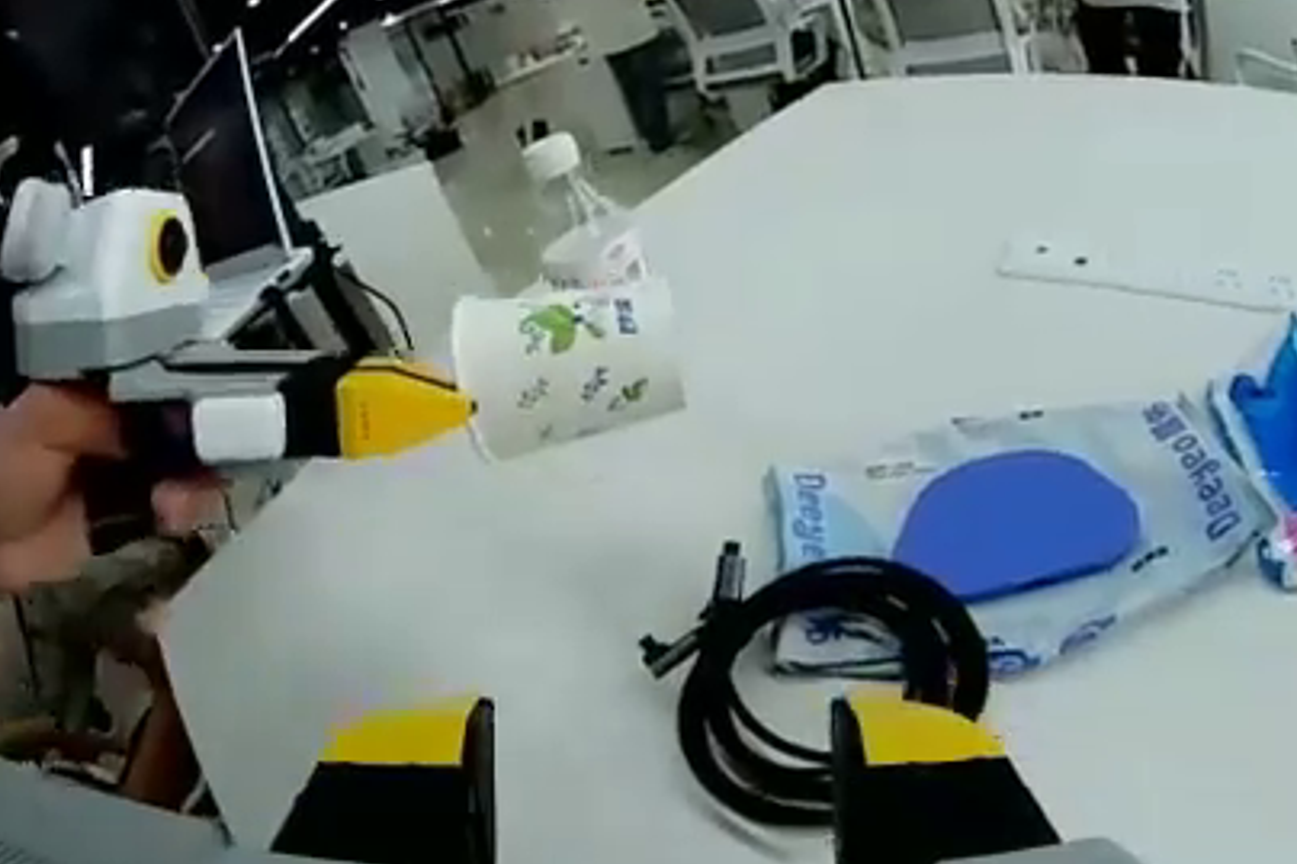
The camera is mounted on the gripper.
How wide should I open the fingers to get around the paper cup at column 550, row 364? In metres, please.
Around 0.053m, I'd say.
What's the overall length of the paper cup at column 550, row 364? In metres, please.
Probably 0.079m.
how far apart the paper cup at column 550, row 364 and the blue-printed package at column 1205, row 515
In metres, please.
Around 0.269m, point to point.
